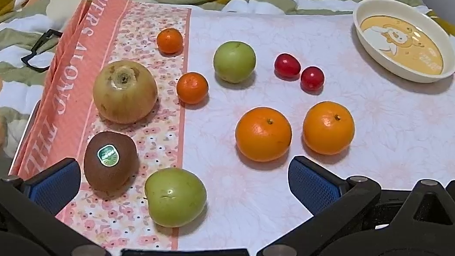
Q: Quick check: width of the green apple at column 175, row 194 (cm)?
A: For the green apple at column 175, row 194, the width is 5.1 centimetres.
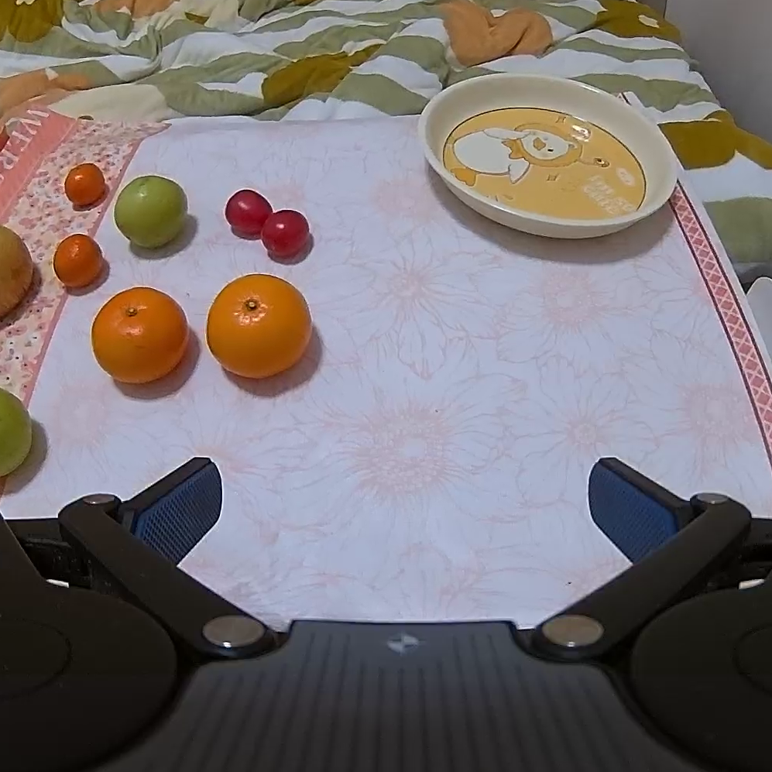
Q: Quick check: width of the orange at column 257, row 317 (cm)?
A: For the orange at column 257, row 317, the width is 5.8 centimetres.
